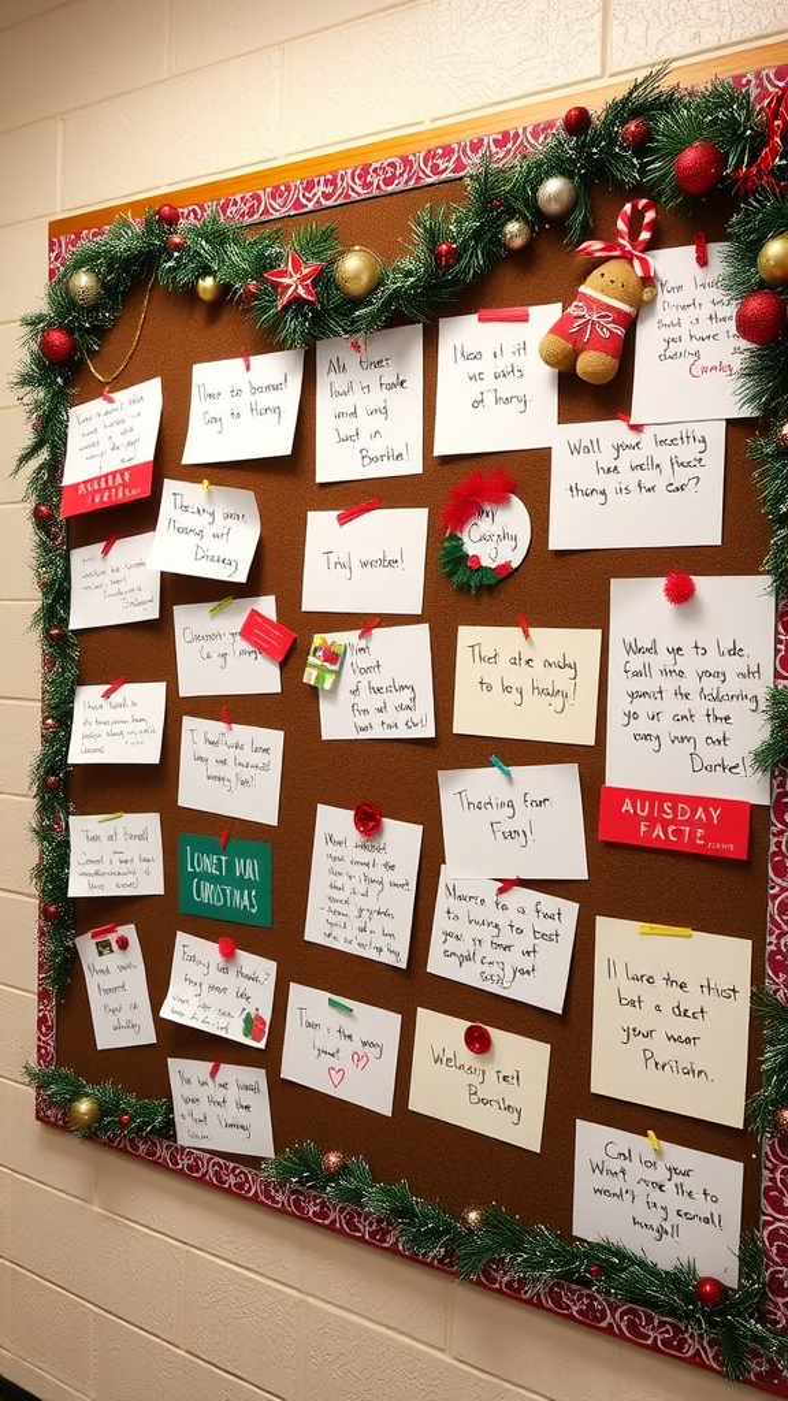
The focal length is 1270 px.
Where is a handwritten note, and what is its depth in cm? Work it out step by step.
Position in the image: (690, 687)
Edges: (681, 791), (695, 578)
Span in the image = √((695 - 681)² + (791 - 578)²) = 213 px
Real span ≈ 18.6 cm
Distance = focal length · real span / span in the image = 1270 · 18.6 / 213 = 110.9 cm
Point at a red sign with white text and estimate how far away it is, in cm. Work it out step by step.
Position in the image: (675, 821)
Edges: (599, 812), (749, 831)
Span in the image = √((749 - 599)² + (831 - 812)²) = 151 px
Real span ≈ 13.2 cm
Distance = focal length · real span / span in the image = 1270 · 13.2 / 151 = 111.0 cm
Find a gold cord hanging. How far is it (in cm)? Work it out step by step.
Position in the image: (133, 342)
Edges: (101, 383), (155, 270)
Span in the image = √((155 - 101)² + (383 - 270)²) = 125 px
Real span ≈ 14.2 cm
Distance = focal length · real span / span in the image = 1270 · 14.2 / 125 = 144.3 cm
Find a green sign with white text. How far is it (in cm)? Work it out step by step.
Position in the image: (225, 880)
Edges: (178, 857), (270, 902)
Span in the image = √((270 - 178)² + (902 - 857)²) = 102 px
Real span ≈ 11.0 cm
Distance = focal length · real span / span in the image = 1270 · 11.0 / 102 = 137.0 cm
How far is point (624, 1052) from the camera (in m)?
1.134
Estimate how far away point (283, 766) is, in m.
1.323
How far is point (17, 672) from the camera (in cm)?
155.3
